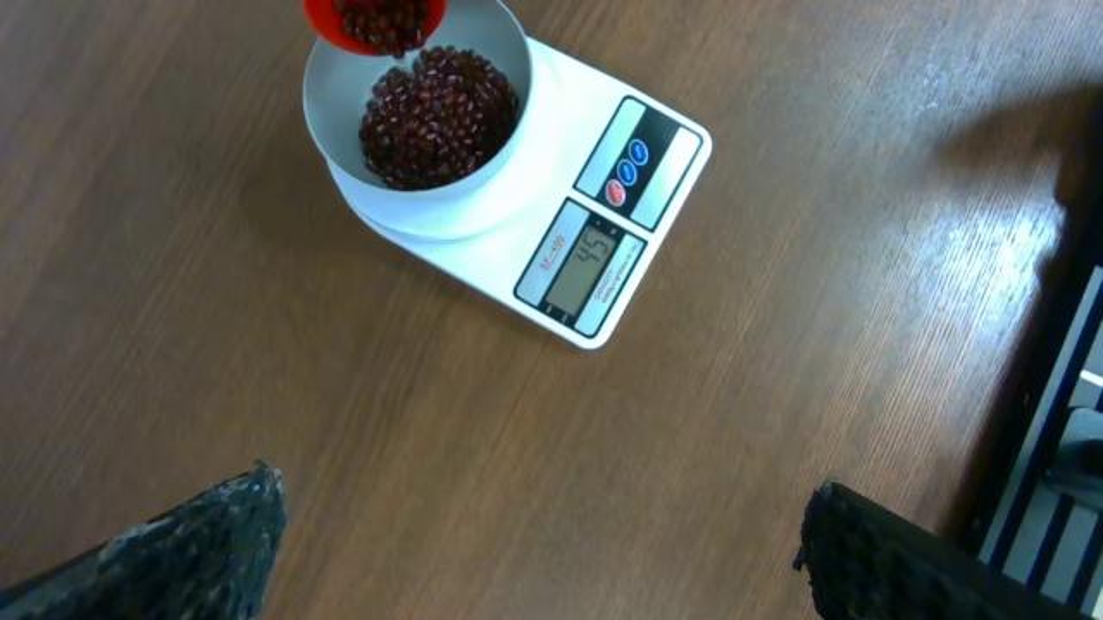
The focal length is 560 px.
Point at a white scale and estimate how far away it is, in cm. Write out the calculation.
Pixel: (548, 238)
Endpoints: (455, 276), (576, 61)
Size in pixels = sqrt((576 - 455)^2 + (276 - 61)^2) = 247 px
Real size ≈ 15.2 cm
Depth = focal length * real size / size in pixels = 560 * 15.2 / 247 = 34.5 cm
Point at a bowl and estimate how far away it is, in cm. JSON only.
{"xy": [479, 28], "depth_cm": 31.2}
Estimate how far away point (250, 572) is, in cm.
8.6
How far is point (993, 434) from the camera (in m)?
0.321
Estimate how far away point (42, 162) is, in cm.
39.2
